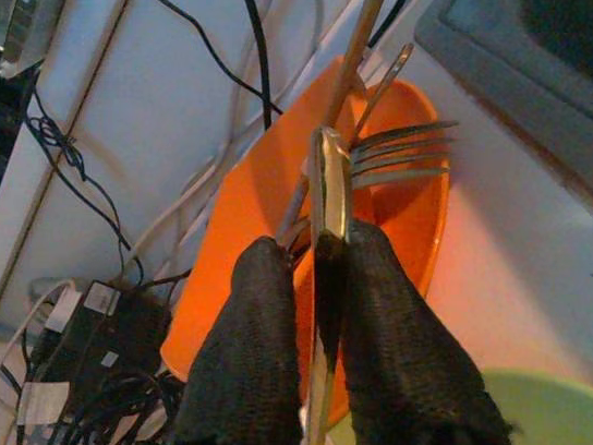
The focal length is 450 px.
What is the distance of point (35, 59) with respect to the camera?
0.354 meters

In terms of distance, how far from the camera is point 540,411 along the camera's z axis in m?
0.121

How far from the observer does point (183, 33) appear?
1.197ft

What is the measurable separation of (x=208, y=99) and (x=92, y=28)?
0.110 meters

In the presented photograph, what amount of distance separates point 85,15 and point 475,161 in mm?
322

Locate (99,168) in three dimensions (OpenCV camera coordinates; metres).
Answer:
(-0.204, -0.055, 0.448)

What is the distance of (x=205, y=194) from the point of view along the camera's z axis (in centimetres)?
46.5

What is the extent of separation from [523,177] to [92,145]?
0.394 m

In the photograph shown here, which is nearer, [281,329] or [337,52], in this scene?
[281,329]

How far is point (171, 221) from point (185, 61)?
181 millimetres

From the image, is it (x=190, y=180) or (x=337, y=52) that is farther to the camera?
(x=190, y=180)

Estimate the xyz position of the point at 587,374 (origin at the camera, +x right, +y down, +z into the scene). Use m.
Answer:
(0.083, 0.043, 0.128)

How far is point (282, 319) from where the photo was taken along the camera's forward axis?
0.230ft

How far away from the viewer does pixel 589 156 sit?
16.2 centimetres

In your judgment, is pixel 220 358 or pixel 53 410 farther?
pixel 53 410

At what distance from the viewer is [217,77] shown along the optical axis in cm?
39.1

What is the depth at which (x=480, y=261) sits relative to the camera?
0.180 meters

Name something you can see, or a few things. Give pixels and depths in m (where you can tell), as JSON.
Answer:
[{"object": "fork", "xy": [401, 152]}, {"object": "thin metal utensil", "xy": [327, 196], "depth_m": 0.092}, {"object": "orange bowl", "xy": [407, 196], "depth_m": 0.228}]
